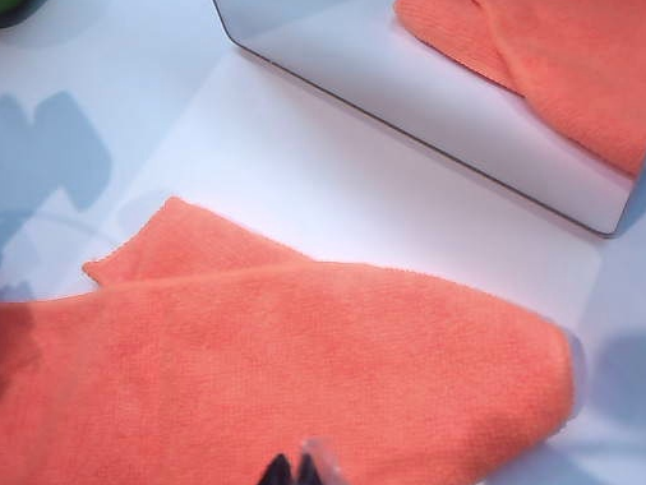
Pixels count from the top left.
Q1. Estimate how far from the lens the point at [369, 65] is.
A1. About 0.214 m.

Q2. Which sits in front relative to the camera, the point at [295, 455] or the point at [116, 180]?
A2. The point at [295, 455].

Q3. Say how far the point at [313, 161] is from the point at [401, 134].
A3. About 0.039 m.

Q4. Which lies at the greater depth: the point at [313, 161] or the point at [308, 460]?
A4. The point at [313, 161].

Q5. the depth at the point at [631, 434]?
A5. About 0.174 m.

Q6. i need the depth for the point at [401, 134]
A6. About 0.234 m.

